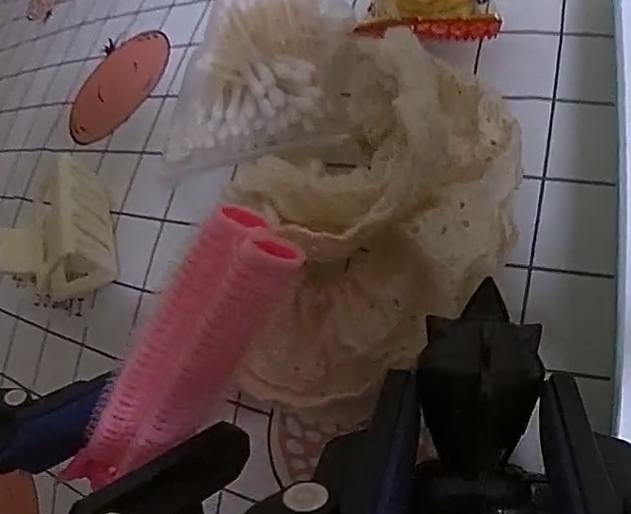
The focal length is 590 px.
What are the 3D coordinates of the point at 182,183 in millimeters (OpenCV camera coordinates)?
(-56, -29, 237)

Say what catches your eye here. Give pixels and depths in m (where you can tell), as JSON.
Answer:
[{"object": "teal tray", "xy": [618, 135]}, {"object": "roller", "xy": [207, 324], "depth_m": 0.129}]

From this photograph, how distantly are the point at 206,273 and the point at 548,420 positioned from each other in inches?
3.05

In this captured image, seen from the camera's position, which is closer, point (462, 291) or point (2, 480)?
point (462, 291)

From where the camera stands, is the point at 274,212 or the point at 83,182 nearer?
the point at 274,212

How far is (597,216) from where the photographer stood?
15.5 centimetres

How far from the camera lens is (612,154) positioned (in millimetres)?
159

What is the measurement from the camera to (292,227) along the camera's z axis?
16.0 centimetres

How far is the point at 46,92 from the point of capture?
0.33 m

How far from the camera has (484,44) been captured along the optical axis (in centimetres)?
19.4

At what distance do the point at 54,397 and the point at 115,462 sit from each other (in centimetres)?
2.5

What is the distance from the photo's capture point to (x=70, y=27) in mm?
343

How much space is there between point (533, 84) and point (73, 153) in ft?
0.74

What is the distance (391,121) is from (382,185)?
0.03 metres

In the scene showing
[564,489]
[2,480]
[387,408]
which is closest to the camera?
[564,489]

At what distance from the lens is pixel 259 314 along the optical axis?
0.13m

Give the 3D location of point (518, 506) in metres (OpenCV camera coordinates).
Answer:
(0.042, 0.056, 0.116)

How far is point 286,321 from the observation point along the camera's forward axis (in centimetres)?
16.9
